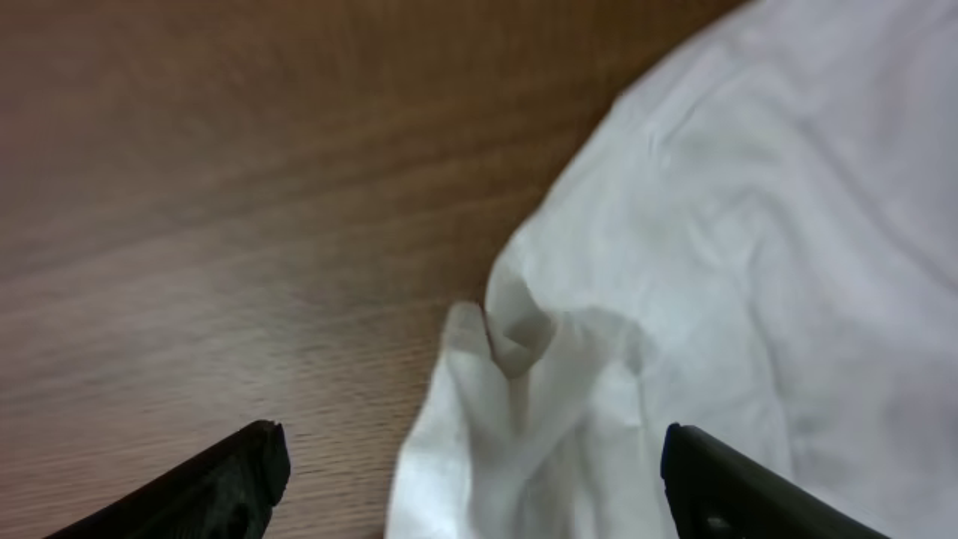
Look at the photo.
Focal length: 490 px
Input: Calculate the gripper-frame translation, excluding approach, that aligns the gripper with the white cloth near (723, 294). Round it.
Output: right by 3 in and up by 0 in
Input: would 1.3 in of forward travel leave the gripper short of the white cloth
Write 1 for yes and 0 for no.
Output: 1
